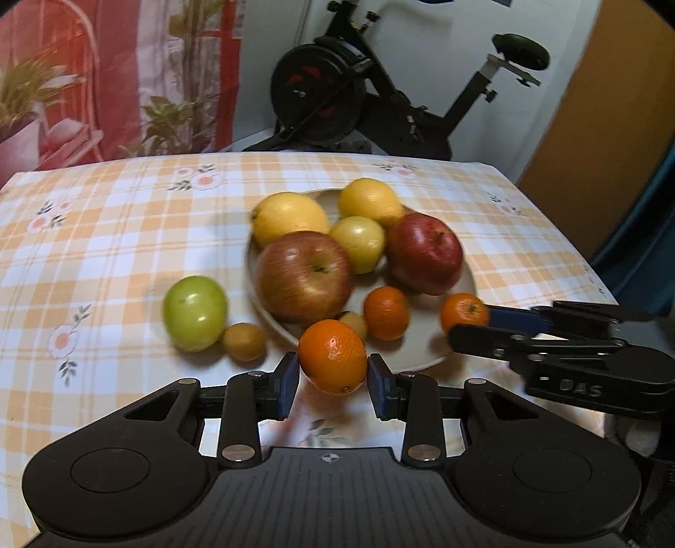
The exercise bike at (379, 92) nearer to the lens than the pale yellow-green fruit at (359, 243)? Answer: No
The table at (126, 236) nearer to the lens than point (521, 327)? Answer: No
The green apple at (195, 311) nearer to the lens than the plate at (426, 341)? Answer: Yes
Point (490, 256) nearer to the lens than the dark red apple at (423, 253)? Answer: No
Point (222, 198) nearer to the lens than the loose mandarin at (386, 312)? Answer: No
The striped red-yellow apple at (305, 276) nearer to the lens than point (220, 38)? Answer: Yes
